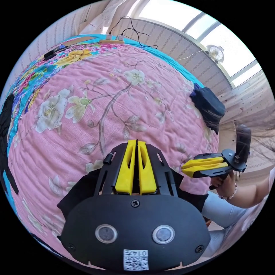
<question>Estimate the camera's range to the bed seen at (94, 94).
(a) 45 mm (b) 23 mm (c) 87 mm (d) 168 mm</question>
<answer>(d) 168 mm</answer>
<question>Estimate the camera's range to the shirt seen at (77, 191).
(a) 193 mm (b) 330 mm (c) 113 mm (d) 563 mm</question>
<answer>(c) 113 mm</answer>
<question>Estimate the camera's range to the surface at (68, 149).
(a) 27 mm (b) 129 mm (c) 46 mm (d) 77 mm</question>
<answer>(b) 129 mm</answer>
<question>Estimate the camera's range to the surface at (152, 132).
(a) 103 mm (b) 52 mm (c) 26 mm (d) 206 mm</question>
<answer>(d) 206 mm</answer>
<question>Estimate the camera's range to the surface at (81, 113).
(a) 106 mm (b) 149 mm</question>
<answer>(b) 149 mm</answer>
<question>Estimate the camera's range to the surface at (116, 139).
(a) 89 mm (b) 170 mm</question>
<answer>(b) 170 mm</answer>
